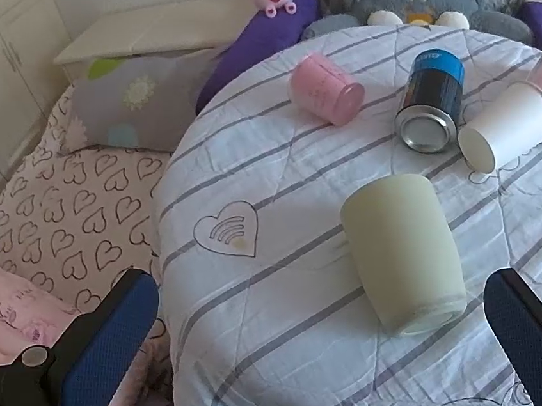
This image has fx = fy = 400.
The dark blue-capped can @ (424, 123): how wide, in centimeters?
5.8 centimeters
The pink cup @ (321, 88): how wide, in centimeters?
5.8 centimeters
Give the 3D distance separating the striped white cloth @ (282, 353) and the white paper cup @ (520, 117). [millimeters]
302 millimeters
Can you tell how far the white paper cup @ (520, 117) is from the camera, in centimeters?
34.7 centimeters
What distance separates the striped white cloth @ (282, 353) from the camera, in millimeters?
274 millimeters
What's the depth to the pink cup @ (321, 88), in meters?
0.424 meters
